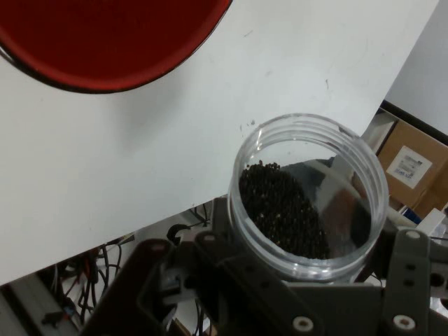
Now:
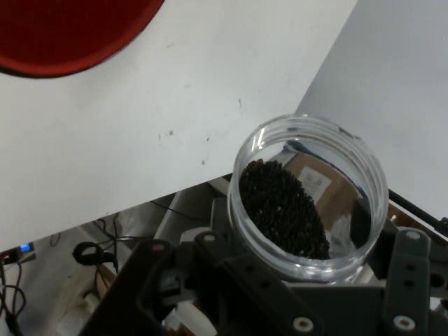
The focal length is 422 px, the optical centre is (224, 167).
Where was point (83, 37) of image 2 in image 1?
[153, 44]
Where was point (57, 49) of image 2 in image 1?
[127, 60]
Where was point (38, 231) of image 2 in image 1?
[128, 225]
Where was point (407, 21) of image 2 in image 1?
out of view
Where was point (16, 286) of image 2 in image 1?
[117, 265]
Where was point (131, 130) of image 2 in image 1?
[211, 124]
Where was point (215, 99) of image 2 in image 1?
[299, 83]
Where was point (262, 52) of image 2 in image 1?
[352, 26]
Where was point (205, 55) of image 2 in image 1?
[286, 39]
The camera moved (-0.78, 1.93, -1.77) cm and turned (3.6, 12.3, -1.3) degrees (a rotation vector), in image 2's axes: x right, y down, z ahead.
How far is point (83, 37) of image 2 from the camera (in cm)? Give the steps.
In image 1: (153, 44)
Lens distortion: small
Corrected for the turn = (153, 44) rotated by (-3.6, -12.3, 1.3) degrees = (60, 63)
Parallax in y = 63 - 37 = 26 px
Pixels from centre = 63 - 167 = -104 px
Depth = (focal length * move down - pixels from centre * move ahead) / parallax = (422 * 1.93 - (-104) * (-1.77)) / 26 = (814.46 - 184.08) / 26 = 630.38 / 26 = 24.2 cm
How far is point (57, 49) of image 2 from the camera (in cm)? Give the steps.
In image 1: (127, 60)
Lens distortion: small
Corrected for the turn = (127, 60) rotated by (-3.6, -12.3, 1.3) degrees = (30, 78)
Parallax in y = 78 - 49 = 29 px
Pixels from centre = 78 - 167 = -89 px
Depth = (focal length * move down - pixels from centre * move ahead) / parallax = (422 * 1.93 - (-89) * (-1.77)) / 29 = (814.46 - 157.53) / 29 = 656.93 / 29 = 22.7 cm
